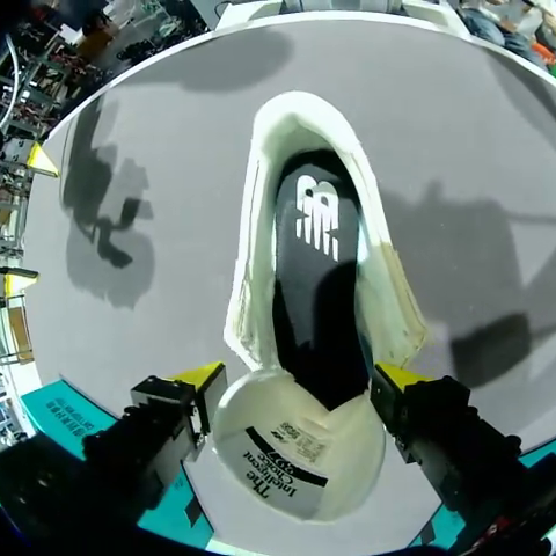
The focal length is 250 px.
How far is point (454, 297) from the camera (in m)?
0.197
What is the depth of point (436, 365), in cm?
20.1
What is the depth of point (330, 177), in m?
0.164
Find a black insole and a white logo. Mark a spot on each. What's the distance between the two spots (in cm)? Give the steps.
Black insole: at (309, 185), depth ≈ 16.7 cm
White logo: at (320, 205), depth ≈ 16.7 cm
Difference in the image plane ≈ 1.7 cm
Depth difference = 16.7 - 16.7 = 0.0 cm
Distance = √(difference in the image plane² + depth difference²) = √(1.7² + 0.0²) = 1.7 cm
